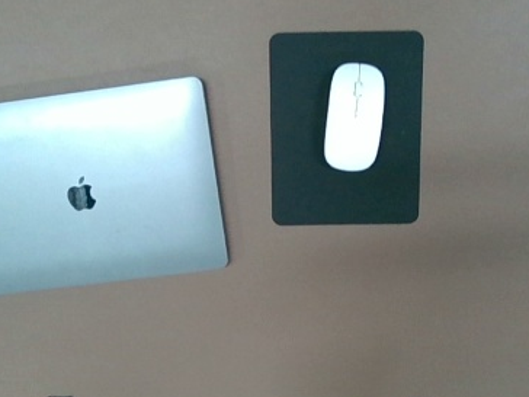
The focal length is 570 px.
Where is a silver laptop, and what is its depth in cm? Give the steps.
Position in the image: (73, 188)
Edge pixels: (64, 95), (90, 282)
Size in the image = sqrt((90 - 64)^2 + (282 - 95)^2) = 189 px
True size ≈ 21.0 cm
Depth = focal length * true size / size in the image = 570 * 21.0 / 189 = 63.3 cm
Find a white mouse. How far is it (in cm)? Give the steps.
Position in the image: (356, 86)
Edge pixels: (348, 171), (360, 63)
Size in the image = sqrt((360 - 348)^2 + (171 - 63)^2) = 109 px
True size ≈ 11.4 cm
Depth = focal length * true size / size in the image = 570 * 11.4 / 109 = 59.6 cm
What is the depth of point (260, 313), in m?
0.658
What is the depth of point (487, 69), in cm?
60.6
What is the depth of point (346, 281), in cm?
65.0
